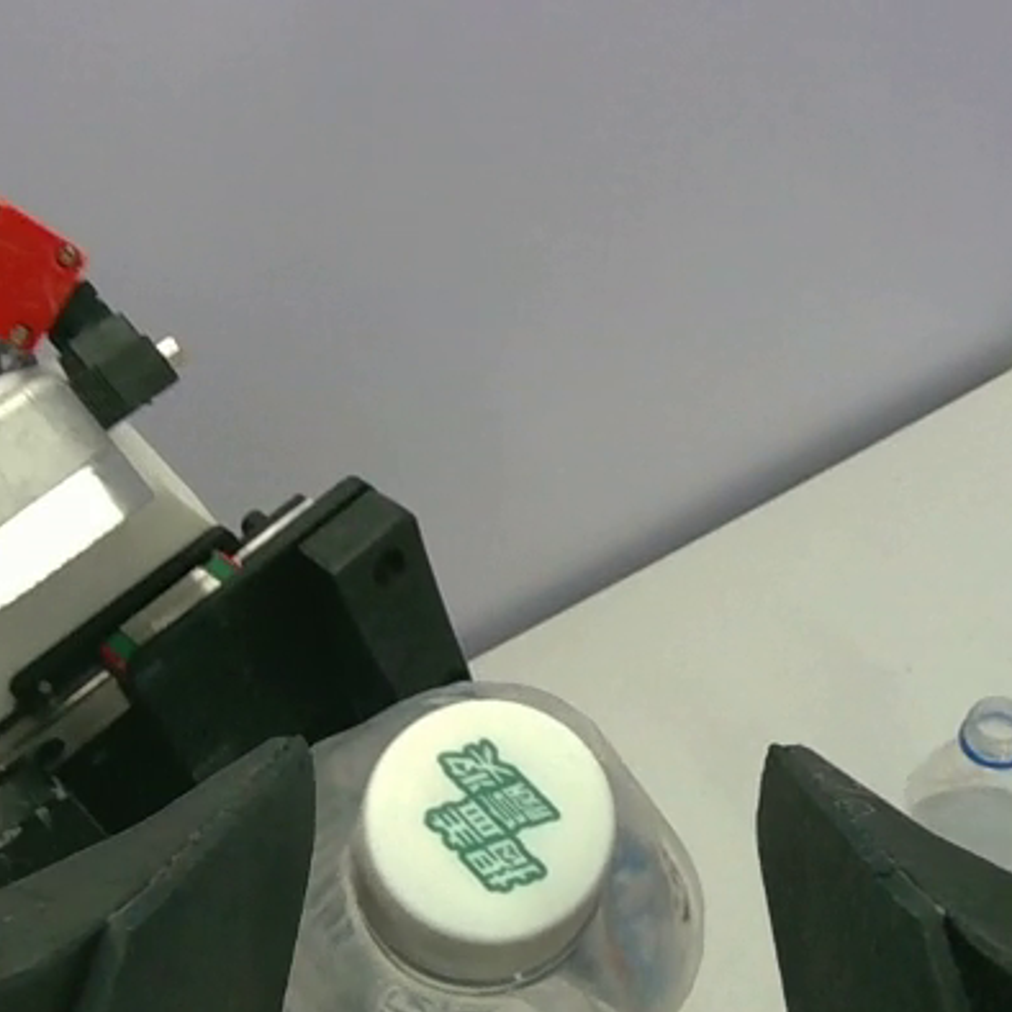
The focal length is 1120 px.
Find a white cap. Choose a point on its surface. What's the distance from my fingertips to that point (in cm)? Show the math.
Where the fingertips would meet: pixel (531, 752), depth ≈ 14.9 cm
White cap: pixel (484, 848), depth ≈ 15.3 cm
Forward = object depth − fingertip depth = 15.3 − 14.9 = 0.4 cm
Right of the fingertips ≈ -0.7 cm
Down from the fingertips ≈ 1.4 cm
Distance = √(forward² + right² + down²) = √(0.4² + (-0.7)² + 1.4²) = 1.6 cm
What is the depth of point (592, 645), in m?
0.835
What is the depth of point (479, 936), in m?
0.148
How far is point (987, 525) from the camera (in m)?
0.847
